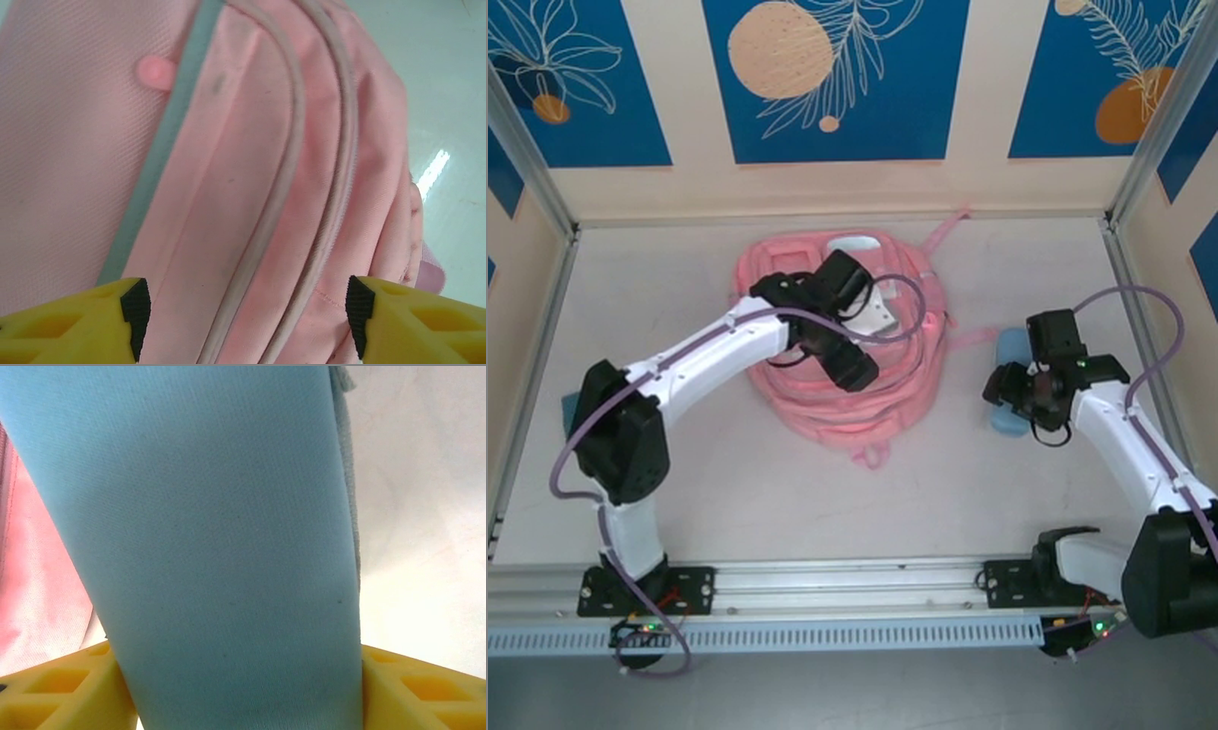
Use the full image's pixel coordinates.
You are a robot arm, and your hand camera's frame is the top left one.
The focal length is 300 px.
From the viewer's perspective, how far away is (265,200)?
0.409ft

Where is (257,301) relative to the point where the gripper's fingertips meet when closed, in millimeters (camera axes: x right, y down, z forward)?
(5, 19, 40)

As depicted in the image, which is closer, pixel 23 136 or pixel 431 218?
pixel 23 136

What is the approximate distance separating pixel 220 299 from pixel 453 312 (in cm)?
8.7

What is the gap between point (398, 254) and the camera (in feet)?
0.451

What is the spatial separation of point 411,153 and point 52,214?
23.0 centimetres

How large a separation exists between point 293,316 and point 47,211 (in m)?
0.123

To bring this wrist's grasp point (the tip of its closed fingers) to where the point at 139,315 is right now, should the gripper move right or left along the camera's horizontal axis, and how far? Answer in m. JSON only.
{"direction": "left", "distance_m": 0.032}

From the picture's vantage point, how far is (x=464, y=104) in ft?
0.708

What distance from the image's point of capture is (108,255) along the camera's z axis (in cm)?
13.4

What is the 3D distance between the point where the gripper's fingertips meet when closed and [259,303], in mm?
45

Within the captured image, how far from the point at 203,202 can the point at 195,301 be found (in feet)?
0.143

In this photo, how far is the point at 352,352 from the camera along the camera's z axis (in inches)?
5.84

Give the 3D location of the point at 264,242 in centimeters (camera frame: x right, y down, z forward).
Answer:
(0.9, 2.6, 12.6)

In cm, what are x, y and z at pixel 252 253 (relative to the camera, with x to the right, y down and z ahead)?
(0.4, 3.0, 12.6)

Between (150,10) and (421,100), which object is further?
(421,100)

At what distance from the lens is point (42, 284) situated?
14.1 cm

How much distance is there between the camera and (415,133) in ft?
0.715

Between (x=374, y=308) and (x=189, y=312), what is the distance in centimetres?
8.3

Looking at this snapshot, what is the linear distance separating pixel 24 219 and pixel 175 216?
0.243 ft

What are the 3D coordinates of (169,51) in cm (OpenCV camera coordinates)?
(-3.2, -5.6, 12.8)

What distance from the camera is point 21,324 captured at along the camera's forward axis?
64 millimetres

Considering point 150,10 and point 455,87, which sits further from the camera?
point 455,87

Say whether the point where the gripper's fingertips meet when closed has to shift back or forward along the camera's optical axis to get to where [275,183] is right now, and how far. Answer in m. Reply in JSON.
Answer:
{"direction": "forward", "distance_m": 0.030}

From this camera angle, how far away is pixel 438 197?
220mm
